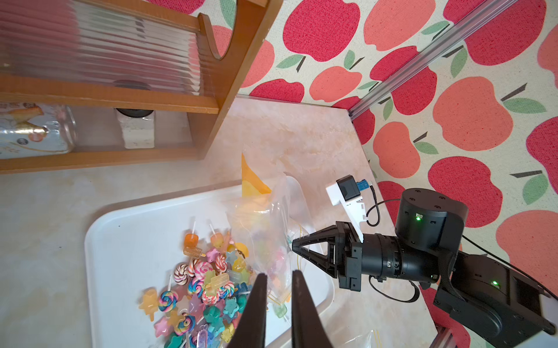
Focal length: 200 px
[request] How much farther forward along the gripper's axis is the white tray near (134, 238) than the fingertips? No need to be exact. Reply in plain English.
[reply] The white tray: 15 cm.
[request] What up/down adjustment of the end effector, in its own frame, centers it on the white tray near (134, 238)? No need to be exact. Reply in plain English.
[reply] Move 12 cm down.
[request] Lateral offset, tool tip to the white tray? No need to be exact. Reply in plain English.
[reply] Should be 20 cm to the left.
